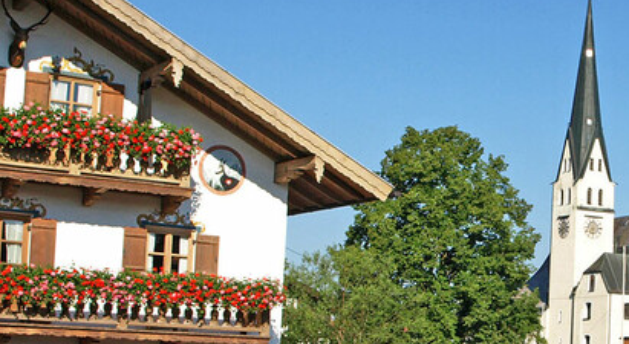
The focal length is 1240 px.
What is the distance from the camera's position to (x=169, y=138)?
24.2 meters

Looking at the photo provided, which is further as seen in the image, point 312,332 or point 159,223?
point 312,332

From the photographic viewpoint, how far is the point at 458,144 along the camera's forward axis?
207 feet

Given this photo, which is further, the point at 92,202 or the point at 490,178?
the point at 490,178

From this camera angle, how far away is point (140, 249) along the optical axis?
2497cm

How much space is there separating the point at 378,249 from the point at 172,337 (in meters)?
36.2

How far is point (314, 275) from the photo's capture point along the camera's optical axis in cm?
4453

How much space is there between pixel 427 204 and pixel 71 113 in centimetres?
3928

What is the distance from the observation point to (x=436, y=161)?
2427 inches

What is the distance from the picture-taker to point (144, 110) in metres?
25.1

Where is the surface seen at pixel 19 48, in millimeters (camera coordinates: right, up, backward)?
(-5751, 2411, -24280)

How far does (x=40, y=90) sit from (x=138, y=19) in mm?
2419

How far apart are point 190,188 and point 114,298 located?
2835 millimetres

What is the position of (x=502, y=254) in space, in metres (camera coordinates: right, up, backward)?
(9.47, -4.15, -61.98)

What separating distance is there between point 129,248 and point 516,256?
40056mm

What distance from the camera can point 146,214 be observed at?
2517 centimetres

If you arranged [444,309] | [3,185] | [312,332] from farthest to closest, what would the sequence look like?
[444,309]
[312,332]
[3,185]

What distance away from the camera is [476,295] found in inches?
2367

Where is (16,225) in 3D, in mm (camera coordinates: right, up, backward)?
(-5789, -1041, -24071)

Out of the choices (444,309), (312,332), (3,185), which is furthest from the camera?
(444,309)

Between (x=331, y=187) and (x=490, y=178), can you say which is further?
(x=490, y=178)

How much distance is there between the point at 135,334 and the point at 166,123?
14.8 ft

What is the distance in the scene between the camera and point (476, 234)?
61.7 m
